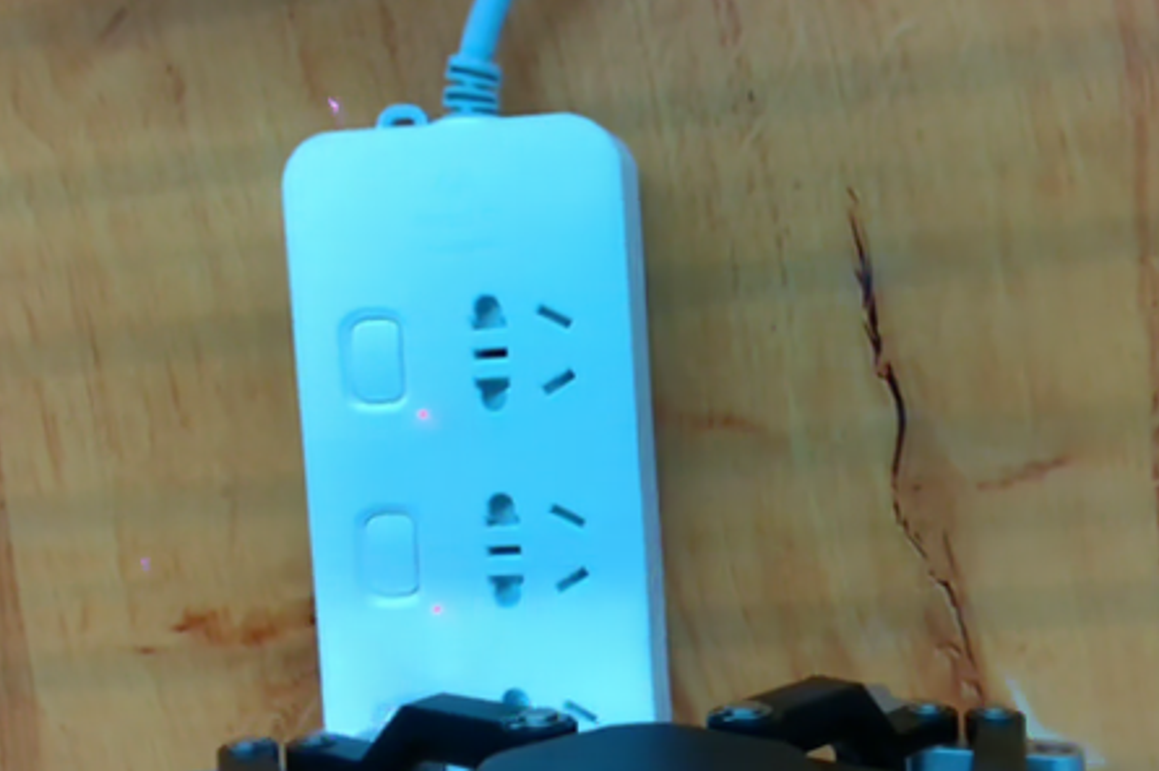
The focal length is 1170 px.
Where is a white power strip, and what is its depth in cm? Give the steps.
Location: (464, 217)
Edges: (303, 429), (649, 407)
Apparent span = sqrt((649 - 303)^2 + (429 - 407)^2) = 347 px
Physical span: about 7.5 cm
Depth = focal length * physical span / apparent span = 1170 * 7.5 / 347 = 25.3 cm
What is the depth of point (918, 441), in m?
0.27
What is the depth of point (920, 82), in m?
0.26
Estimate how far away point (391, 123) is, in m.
0.27
